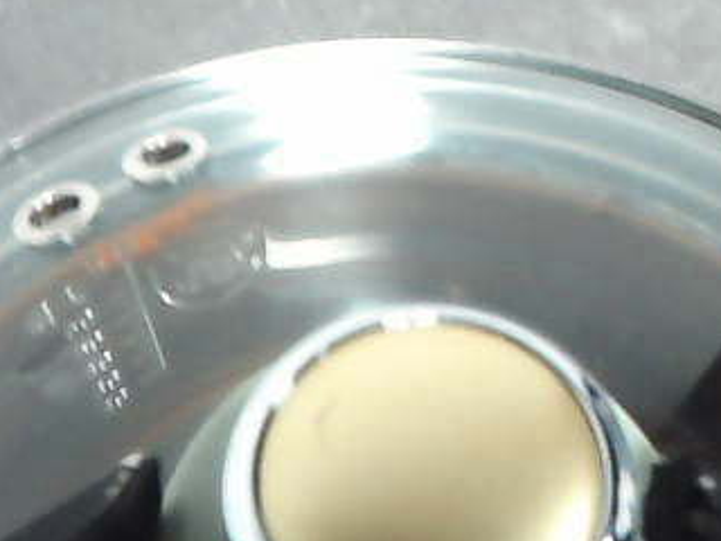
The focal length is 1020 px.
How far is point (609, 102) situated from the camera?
0.695 feet

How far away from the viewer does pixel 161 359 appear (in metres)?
0.213

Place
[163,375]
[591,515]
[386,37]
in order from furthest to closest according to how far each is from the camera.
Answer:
[386,37] → [163,375] → [591,515]

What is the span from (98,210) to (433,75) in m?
0.073

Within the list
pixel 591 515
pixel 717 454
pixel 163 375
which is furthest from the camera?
pixel 163 375

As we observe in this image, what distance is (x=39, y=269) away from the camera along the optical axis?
0.198 m

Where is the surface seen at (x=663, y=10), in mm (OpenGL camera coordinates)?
(127, 110, -427)

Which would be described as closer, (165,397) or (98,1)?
(165,397)

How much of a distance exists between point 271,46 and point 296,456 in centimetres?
32.9

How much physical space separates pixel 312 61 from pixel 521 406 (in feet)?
0.396

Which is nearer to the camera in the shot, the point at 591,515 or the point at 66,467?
the point at 591,515

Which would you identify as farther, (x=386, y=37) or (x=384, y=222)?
(x=386, y=37)

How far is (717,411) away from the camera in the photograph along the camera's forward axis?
0.639ft

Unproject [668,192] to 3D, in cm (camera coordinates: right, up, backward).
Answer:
(6.2, 1.6, -20.4)

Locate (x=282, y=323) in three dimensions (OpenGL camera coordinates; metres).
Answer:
(-0.016, -0.011, -0.214)

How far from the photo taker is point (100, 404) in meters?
0.210

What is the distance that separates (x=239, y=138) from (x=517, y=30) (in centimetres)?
24.3

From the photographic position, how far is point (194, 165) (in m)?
0.203

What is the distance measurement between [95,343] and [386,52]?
0.085 metres

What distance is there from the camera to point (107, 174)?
7.85 inches

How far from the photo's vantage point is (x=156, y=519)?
127 millimetres

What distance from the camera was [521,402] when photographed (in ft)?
0.369

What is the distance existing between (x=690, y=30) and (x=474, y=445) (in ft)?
1.161
